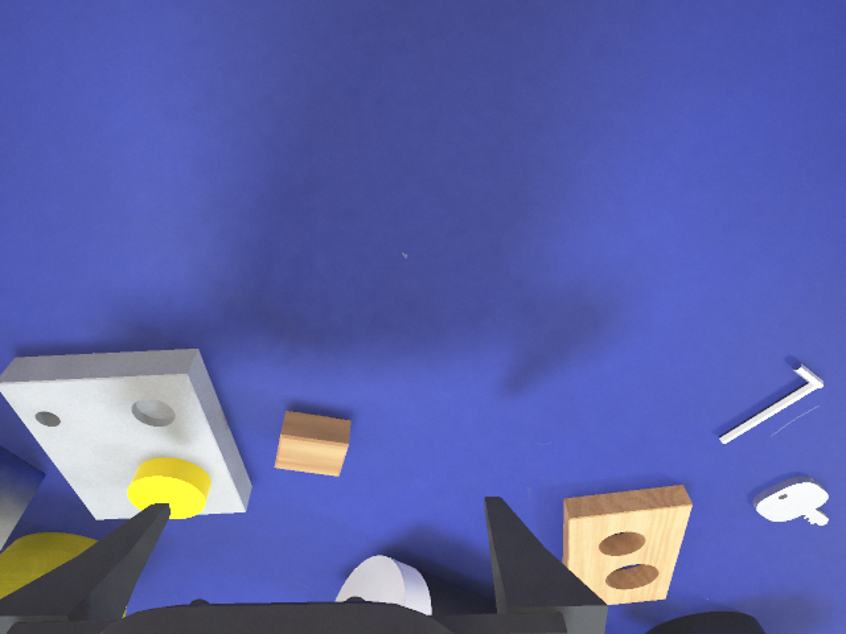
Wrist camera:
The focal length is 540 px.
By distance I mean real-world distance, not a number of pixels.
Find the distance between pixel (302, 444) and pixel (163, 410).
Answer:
1.9 inches.
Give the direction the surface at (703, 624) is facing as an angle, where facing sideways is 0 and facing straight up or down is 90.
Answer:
8°.
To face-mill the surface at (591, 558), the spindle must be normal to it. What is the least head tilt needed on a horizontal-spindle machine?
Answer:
90°.
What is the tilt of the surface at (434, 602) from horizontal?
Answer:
83°.
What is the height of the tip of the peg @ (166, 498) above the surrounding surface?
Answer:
0.3 inches.
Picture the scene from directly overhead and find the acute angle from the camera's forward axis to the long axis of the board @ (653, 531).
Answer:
6°.
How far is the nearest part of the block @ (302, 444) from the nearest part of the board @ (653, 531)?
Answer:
4.0 inches.
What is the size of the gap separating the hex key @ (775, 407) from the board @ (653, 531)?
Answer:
1.2 inches.
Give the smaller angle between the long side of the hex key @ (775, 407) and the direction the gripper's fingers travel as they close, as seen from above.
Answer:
52°.
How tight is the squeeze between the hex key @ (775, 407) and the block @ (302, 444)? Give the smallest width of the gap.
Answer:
5.7 inches.
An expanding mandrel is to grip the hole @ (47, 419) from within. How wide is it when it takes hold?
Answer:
0.3 inches.
